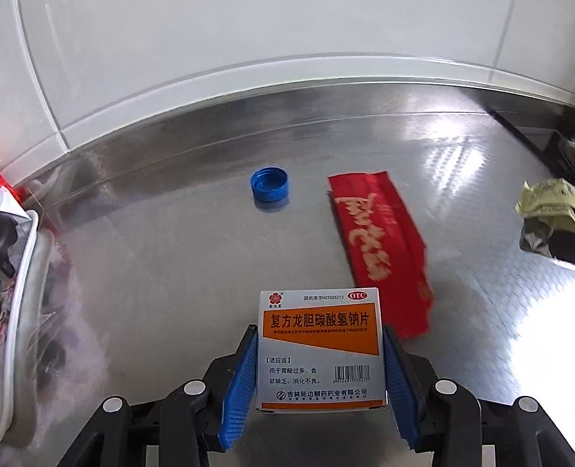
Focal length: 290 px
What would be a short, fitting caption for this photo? Gripper with a medicine box over a metal surface
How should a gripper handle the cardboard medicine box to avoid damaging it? Grip its sides gently without crushing it
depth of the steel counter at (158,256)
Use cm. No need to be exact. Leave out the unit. 21
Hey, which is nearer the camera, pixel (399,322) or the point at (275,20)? pixel (399,322)
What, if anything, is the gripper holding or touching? It is holding an orange and white box with Chinese writing between its blue fingers.
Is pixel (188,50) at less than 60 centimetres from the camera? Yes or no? Yes
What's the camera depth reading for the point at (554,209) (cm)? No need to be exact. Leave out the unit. 11
